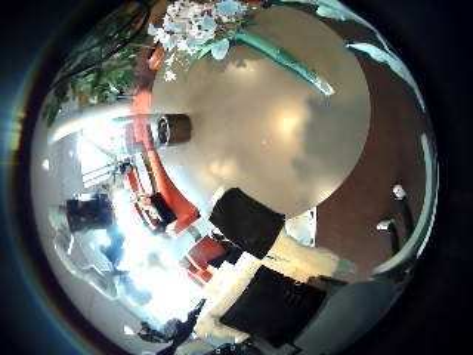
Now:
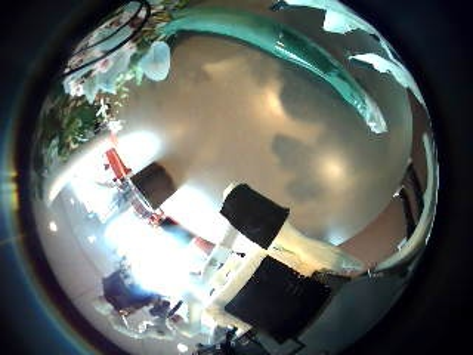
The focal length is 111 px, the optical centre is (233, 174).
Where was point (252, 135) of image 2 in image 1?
[259, 94]
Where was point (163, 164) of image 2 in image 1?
[190, 114]
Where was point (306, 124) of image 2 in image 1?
[287, 91]
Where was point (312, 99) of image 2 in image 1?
[291, 81]
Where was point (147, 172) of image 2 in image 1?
[176, 114]
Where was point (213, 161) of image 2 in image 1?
[232, 109]
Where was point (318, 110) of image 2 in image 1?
[293, 85]
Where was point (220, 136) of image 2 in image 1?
[242, 94]
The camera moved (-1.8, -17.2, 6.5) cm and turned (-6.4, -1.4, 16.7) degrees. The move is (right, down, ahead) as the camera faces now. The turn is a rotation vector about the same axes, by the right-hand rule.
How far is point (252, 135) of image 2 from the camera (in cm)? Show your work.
Same point in image 1: (259, 94)
Lens distortion: too large to triangulate
Depth by eye ≈ 13.3 cm
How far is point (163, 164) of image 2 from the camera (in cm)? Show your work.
Same point in image 1: (190, 114)
Lens distortion: too large to triangulate
Depth by eye ≈ 26.5 cm
